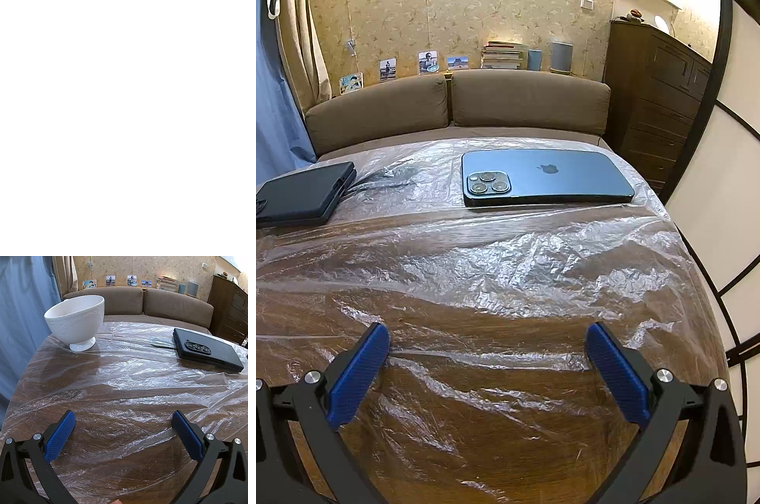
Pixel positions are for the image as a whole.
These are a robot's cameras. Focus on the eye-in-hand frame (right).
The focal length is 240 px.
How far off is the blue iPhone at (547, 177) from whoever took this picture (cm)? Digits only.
17.5

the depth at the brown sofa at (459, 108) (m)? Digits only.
1.111

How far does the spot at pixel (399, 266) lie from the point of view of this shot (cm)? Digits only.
12.5

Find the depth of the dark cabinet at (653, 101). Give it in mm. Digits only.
987

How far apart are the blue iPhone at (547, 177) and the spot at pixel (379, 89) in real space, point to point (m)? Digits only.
1.310

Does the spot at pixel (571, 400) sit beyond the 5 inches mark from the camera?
No

